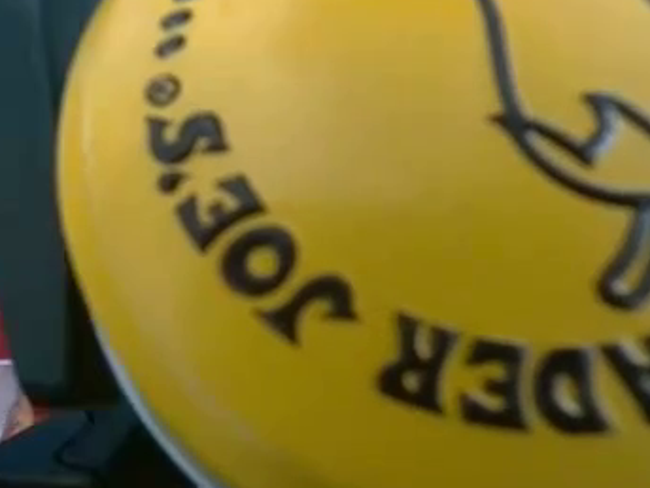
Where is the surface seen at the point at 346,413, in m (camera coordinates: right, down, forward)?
(0.001, 0.008, 0.029)

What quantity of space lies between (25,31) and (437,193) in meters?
0.033

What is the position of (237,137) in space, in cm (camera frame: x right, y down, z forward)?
(-0.5, -0.6, 3.2)

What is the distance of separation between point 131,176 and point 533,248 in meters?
0.021

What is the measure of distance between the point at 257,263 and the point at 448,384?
1.1cm

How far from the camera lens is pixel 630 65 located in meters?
0.034

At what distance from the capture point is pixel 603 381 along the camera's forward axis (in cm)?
2.9

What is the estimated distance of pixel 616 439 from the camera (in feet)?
0.094

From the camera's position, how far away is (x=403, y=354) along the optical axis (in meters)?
0.030

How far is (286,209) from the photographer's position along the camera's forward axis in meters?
0.031

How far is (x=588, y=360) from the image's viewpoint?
3.0 centimetres

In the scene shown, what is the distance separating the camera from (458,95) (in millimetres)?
33

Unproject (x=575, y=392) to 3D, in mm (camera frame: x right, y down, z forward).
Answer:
(12, 7, 29)

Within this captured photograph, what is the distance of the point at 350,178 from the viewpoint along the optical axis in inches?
1.24

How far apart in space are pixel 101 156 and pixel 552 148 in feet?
0.079

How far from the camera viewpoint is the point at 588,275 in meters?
0.031
